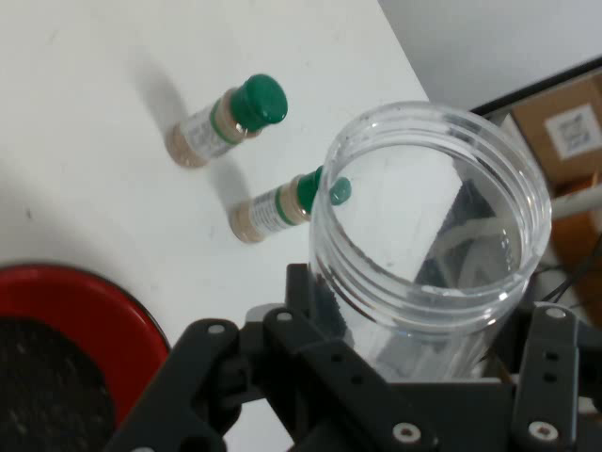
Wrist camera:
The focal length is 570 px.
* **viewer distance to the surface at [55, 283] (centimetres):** 29.8
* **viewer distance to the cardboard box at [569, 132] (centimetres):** 121.2
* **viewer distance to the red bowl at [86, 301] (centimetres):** 31.6
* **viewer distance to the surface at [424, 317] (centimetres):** 14.6
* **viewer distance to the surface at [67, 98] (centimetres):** 39.4
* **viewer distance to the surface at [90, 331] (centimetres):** 33.0
